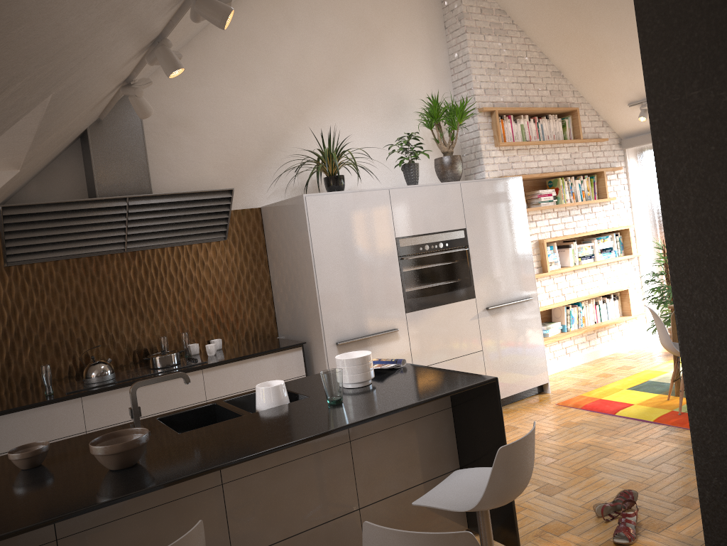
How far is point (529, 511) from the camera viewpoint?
3494mm

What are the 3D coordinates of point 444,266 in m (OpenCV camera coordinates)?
(0.66, 0.16, 5.18)

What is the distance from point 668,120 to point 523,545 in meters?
3.10

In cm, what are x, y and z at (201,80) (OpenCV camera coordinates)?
(-129, -131, 499)

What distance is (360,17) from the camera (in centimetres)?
585

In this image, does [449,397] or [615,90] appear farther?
[615,90]

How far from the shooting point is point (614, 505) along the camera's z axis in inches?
129

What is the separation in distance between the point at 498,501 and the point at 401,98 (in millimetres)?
4520

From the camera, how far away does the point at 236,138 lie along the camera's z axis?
512 cm

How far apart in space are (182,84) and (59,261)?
5.34 ft

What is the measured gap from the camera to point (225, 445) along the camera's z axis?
238 centimetres

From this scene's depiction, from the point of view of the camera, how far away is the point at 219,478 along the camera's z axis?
2499 millimetres

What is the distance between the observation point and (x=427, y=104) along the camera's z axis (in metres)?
5.95

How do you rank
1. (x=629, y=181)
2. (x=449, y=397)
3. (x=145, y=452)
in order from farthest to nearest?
(x=629, y=181) > (x=449, y=397) > (x=145, y=452)

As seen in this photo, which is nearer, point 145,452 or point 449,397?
point 145,452

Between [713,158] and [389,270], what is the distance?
14.4 feet

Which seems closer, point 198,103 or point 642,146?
point 198,103

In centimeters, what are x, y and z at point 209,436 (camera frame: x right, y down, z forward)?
(-62, 76, 252)

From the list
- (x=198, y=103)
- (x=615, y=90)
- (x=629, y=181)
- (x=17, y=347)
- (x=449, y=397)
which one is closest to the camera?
(x=449, y=397)

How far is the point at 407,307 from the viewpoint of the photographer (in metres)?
4.95

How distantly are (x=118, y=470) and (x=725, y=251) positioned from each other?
2.24 meters

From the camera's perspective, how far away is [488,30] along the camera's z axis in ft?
20.7

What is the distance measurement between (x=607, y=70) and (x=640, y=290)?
259cm
